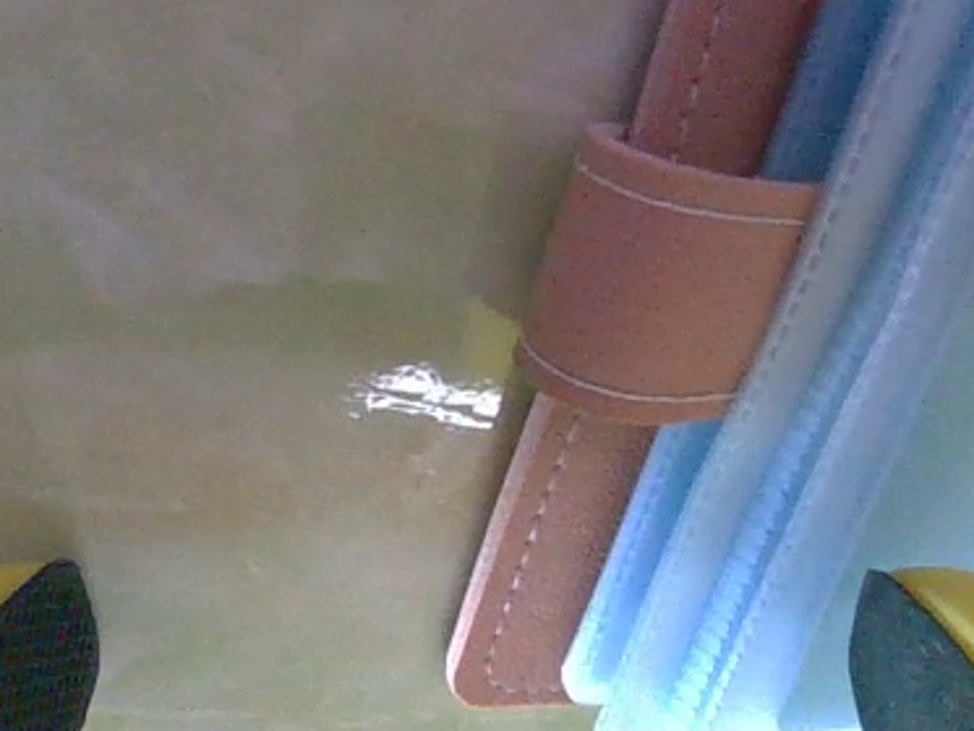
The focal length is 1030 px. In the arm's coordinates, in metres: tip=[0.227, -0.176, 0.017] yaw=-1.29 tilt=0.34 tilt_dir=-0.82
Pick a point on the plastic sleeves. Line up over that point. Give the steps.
Plastic sleeves: at (855, 392)
Going straight down, the gripper lands at: (460, 522)
Error right in the image ≈ 0.029 m
Error up in the image ≈ 0.019 m
Image right, in the arm's axes = (cos(yaw), sin(yaw)) = (cos(-1.29), sin(-1.29)) = (0.277, -0.961)
Image up, in the arm's axes = (-sin(yaw), cos(yaw)) = (0.961, 0.277)
Move = error right × image right + error up × image up = 0.029 × (0.277, -0.961) + 0.019 × (0.961, 0.277) = (0.026, -0.023) m
Goal = tip + move = (0.227, -0.176) + (0.026, -0.023) = (0.253, -0.199) m
Length of the move = √(0.026² + (-0.023)²) = 0.035 m
Lined up before moving (within 0.02 m)? 0.035 ≥ 0.02, so no
